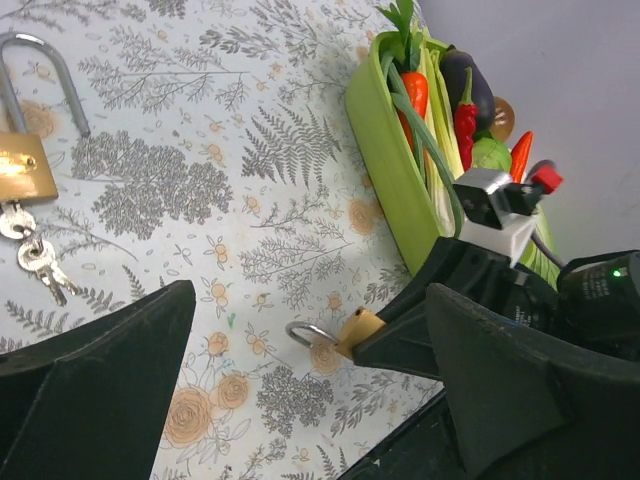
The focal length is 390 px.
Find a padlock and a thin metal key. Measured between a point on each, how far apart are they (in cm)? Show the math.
Padlock: pixel (25, 170), depth ≈ 25.0 cm
Thin metal key: pixel (36, 254), depth ≈ 25.4 cm
Gap in the image plane ≈ 5.5 cm
Depth gap = 25.4 − 25.0 = 0.4 cm
Straight-line distance = √(gap in the image plane² + depth gap²) = √(5.5² + 0.4²) = 5.5 cm
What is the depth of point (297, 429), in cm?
34.5
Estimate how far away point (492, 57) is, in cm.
71.8
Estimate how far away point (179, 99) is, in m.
0.356
